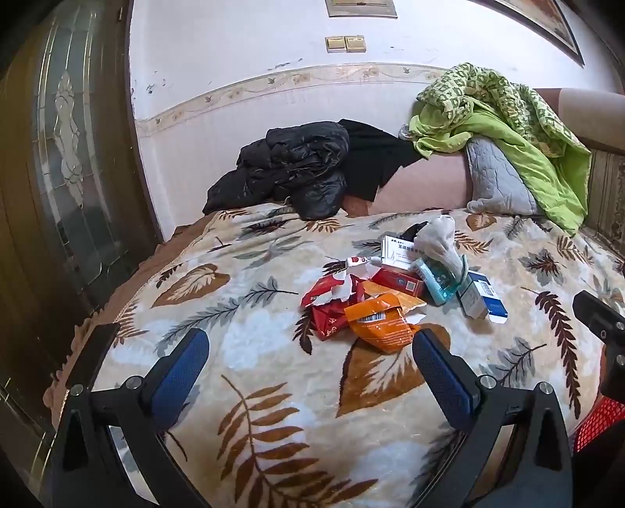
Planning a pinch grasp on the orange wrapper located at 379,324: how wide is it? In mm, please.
Probably around 55 millimeters.
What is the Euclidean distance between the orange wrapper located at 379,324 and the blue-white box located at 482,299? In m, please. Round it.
About 0.15 meters.
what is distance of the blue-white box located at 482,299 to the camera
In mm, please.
Depth: 250 millimeters.
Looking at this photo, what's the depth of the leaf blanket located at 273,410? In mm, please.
199 millimeters, roughly.
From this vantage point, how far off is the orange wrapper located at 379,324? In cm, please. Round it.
Roughly 24 centimeters.
